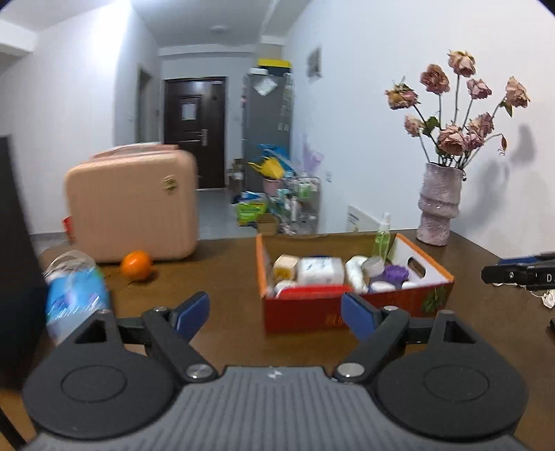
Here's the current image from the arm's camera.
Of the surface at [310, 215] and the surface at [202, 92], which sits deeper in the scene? the surface at [202, 92]
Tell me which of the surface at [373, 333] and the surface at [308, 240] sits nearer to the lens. the surface at [373, 333]
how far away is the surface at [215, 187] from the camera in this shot 4.74 metres
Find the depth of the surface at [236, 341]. 0.34 metres
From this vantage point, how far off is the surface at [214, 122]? 4.34 metres
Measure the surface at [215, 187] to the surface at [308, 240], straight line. 4.43 metres
